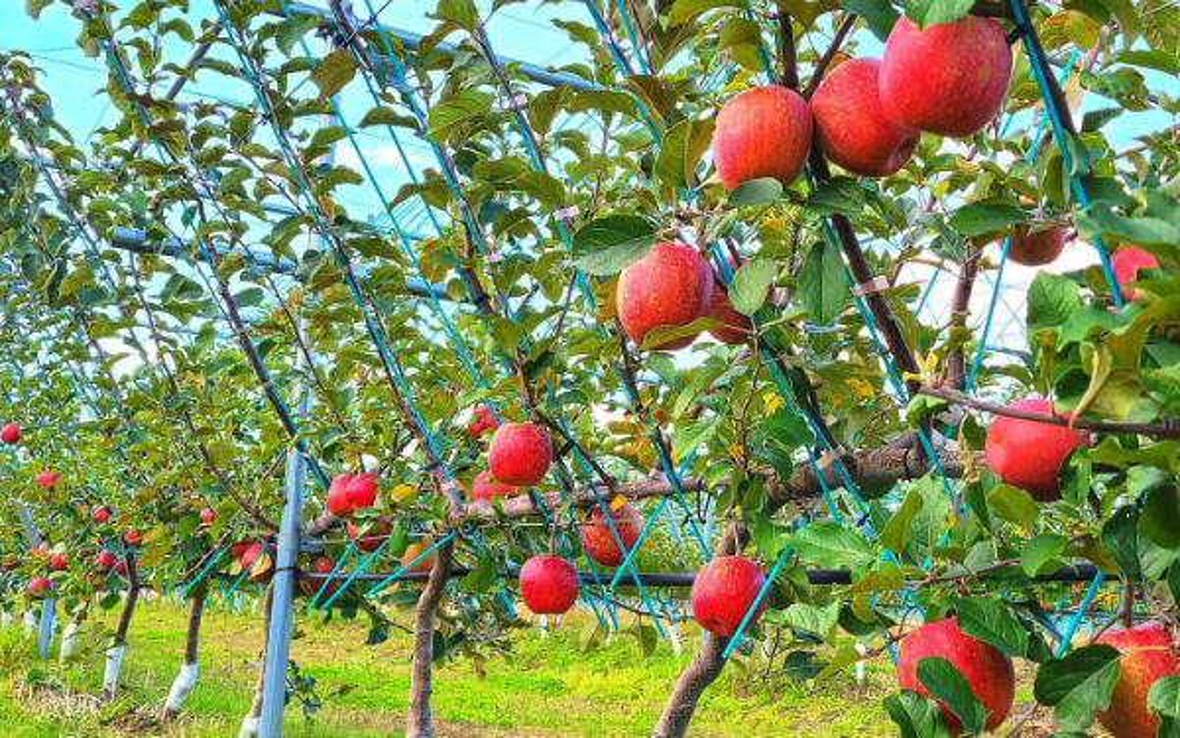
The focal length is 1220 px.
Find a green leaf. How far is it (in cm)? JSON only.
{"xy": [832, 546], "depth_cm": 108.3}
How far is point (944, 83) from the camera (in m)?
0.869
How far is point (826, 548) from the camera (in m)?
1.083
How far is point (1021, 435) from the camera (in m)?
0.966
